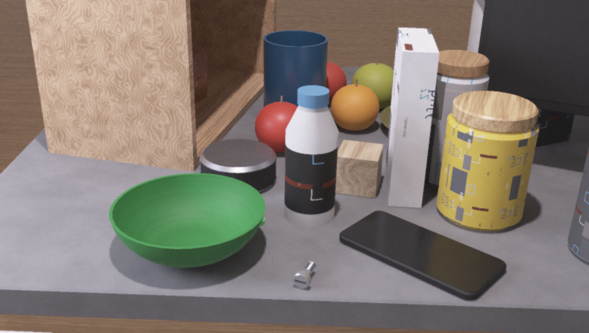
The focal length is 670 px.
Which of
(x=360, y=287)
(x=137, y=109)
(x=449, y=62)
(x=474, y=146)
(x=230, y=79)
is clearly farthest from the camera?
(x=230, y=79)

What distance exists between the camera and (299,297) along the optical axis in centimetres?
56.9

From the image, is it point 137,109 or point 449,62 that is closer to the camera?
point 449,62

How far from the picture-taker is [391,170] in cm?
69.9

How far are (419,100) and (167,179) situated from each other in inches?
10.29

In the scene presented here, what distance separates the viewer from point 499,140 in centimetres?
62.4

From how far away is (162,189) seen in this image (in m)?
0.671

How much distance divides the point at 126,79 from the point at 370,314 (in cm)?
38.1

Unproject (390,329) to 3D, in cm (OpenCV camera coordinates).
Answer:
(22.8, 38.7, 159.7)

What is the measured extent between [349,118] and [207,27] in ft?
1.086

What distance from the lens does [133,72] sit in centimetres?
74.6

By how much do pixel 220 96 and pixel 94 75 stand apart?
0.250 m

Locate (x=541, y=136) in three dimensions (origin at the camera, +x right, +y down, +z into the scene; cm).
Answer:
(31.6, -3.9, 86.1)

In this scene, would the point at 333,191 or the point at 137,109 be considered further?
the point at 137,109

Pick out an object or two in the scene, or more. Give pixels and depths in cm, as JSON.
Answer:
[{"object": "bolt", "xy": [304, 276], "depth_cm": 57.2}, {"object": "phone", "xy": [424, 254], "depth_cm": 61.7}, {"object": "cube", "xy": [359, 168], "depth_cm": 72.0}, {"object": "mug", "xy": [292, 64], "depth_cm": 86.0}]

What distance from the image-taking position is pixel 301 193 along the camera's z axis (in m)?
0.658

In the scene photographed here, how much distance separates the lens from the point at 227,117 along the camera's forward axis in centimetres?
90.6

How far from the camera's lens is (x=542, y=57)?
73.4cm
